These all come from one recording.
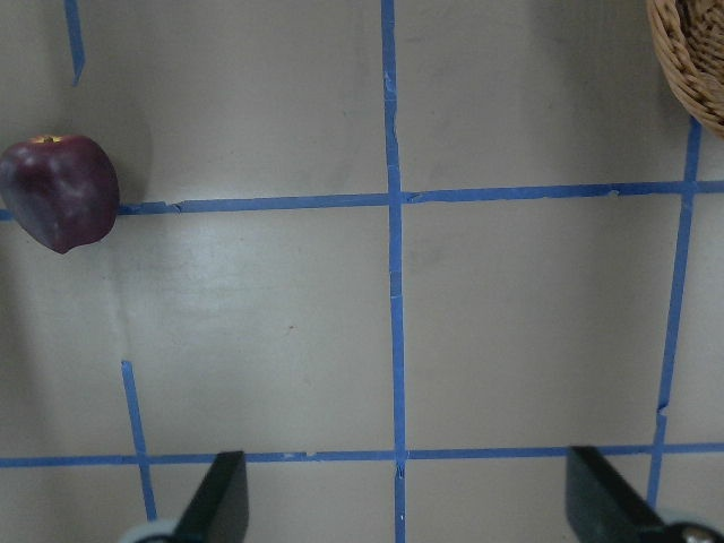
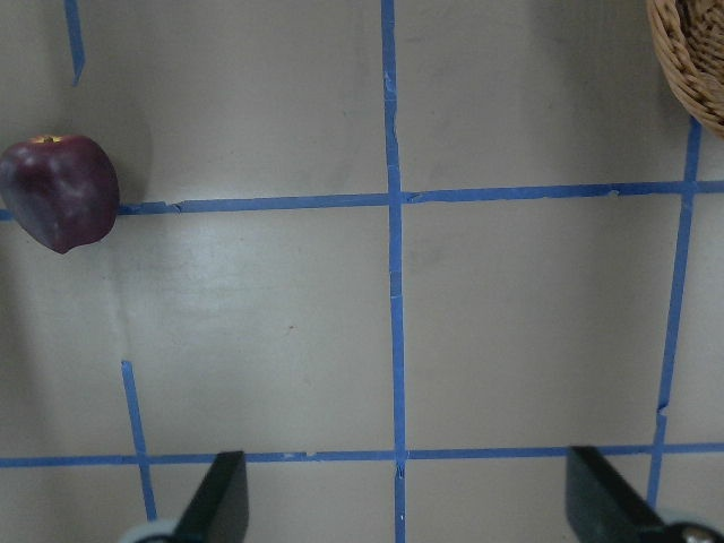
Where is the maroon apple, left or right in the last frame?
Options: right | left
left
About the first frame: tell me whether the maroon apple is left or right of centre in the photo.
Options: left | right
left
